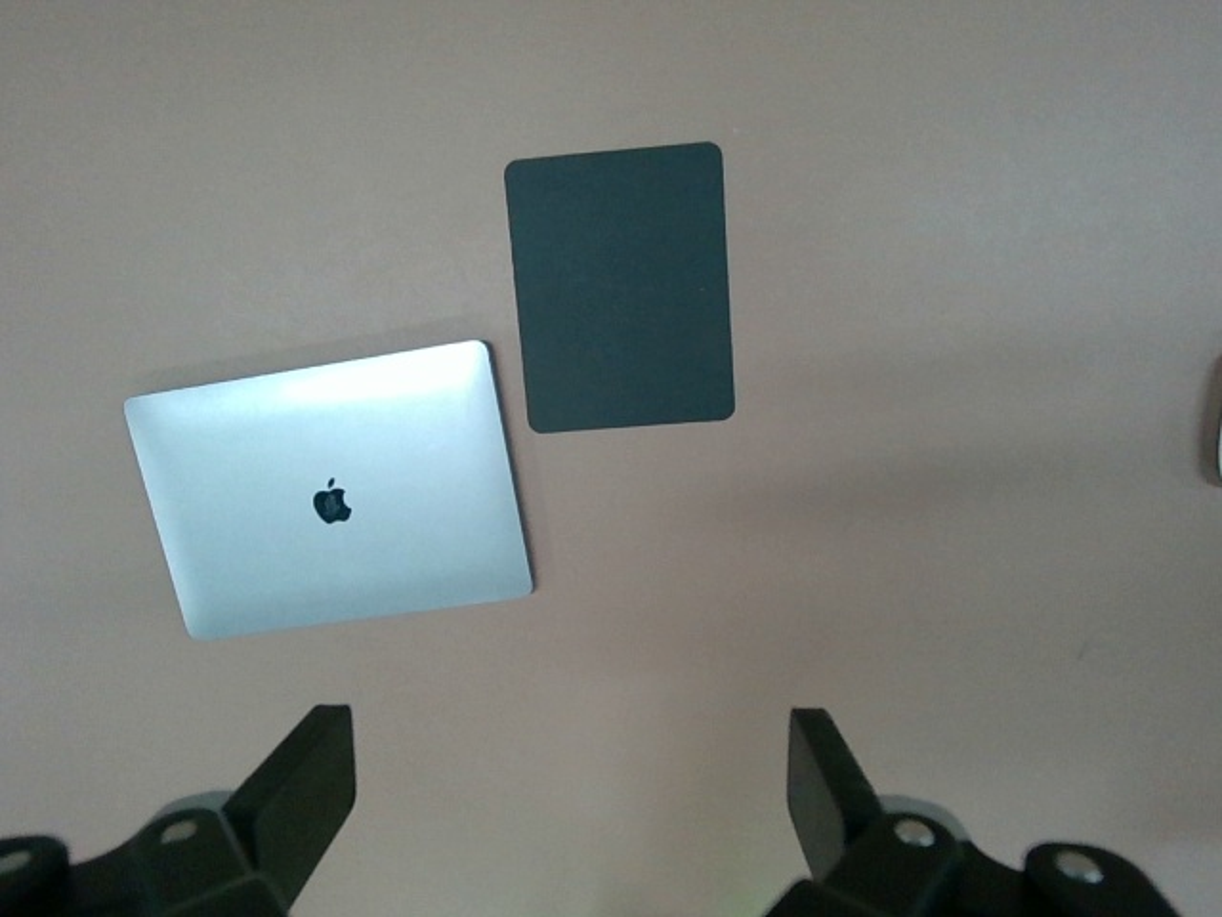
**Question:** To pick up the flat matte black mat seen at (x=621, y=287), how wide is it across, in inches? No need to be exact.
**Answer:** roughly 6 in

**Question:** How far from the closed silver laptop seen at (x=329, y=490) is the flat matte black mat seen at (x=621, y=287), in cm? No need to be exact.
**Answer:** About 29 cm.

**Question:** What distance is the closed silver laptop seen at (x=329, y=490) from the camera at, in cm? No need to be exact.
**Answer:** 60 cm from the camera.

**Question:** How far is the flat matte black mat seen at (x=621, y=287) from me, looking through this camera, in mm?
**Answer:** The camera is 572 mm from the flat matte black mat seen at (x=621, y=287).

